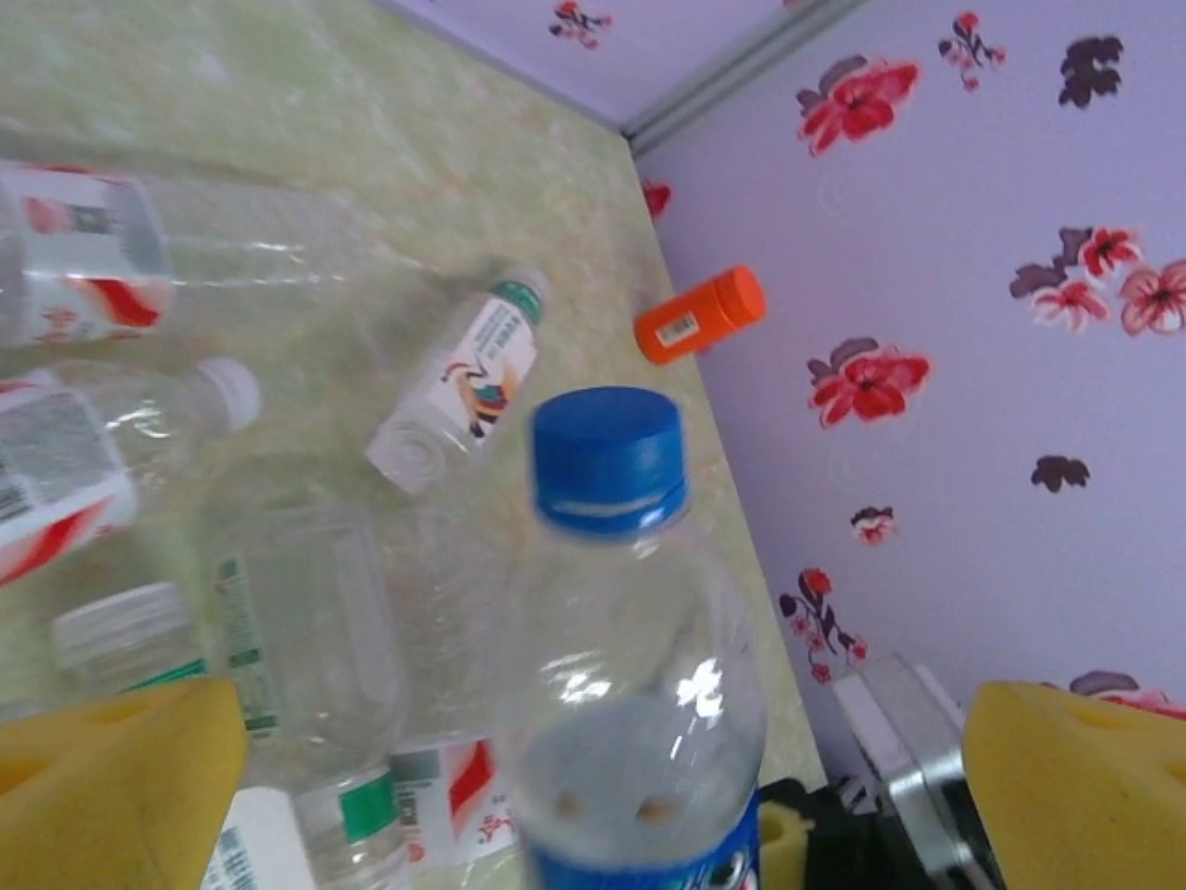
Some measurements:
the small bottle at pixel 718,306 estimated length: 11.8 cm.
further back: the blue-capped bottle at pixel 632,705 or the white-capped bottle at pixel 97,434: The white-capped bottle.
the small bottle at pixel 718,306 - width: 5.0 cm.
